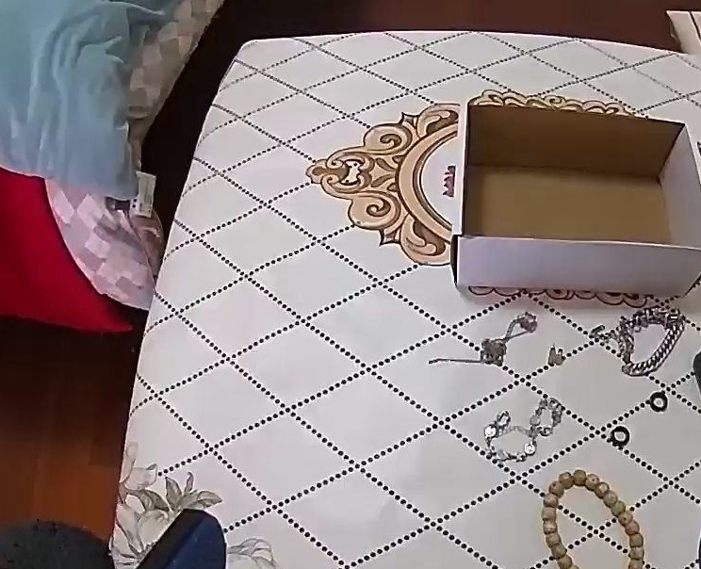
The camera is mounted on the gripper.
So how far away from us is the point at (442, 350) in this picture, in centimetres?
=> About 39.6 cm
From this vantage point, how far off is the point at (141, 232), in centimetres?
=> About 60.3 cm
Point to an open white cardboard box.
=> (582, 194)
